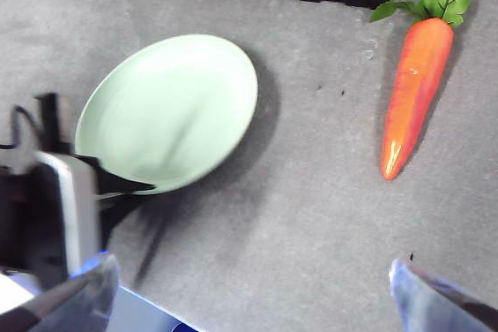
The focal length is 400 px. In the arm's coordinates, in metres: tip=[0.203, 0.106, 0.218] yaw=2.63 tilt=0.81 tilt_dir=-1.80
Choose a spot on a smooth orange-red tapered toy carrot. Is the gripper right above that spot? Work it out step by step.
Smooth orange-red tapered toy carrot: pixel (443, 1)
Where the gripper would land: (328, 324)
Error right in the image ≈ 0.120 m
Error up in the image ≈ 0.259 m
Image right, in the arm's axes = (cos(yaw), sin(yaw)) = (cos(2.63), sin(2.63)) = (-0.872, 0.490)
Image up, in the arm's axes = (-sin(yaw), cos(yaw)) = (-0.490, -0.872)
Move = error right * image right + error up * image up = 0.120 * (-0.872, 0.490) + 0.259 * (-0.490, -0.872) = (-0.232, -0.167) m
Target = tip + move = (0.203, 0.106) + (-0.232, -0.167) = (-0.029, -0.061) m
Length of the move = sqrt((-0.232)^2 + (-0.167)^2) = 0.286 m
Lined up (within 0.02 m)? 0.286 >= 0.02, so no
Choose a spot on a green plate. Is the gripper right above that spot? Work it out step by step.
Green plate: pixel (169, 113)
Where the gripper would land: (328, 324)
Error right in the image ≈ -0.158 m
Error up in the image ≈ 0.222 m
Image right, in the arm's axes = (cos(yaw), sin(yaw)) = (cos(2.63), sin(2.63)) = (-0.872, 0.490)
Image up, in the arm's axes = (-sin(yaw), cos(yaw)) = (-0.490, -0.872)
Move = error right * image right + error up * image up = -0.158 * (-0.872, 0.490) + 0.222 * (-0.490, -0.872) = (0.029, -0.271) m
Target = tip + move = (0.203, 0.106) + (0.029, -0.271) = (0.232, -0.165) m
Length of the move = sqrt(0.029^2 + (-0.271)^2) = 0.273 m
Lined up (within 0.02 m)? 0.273 >= 0.02, so no
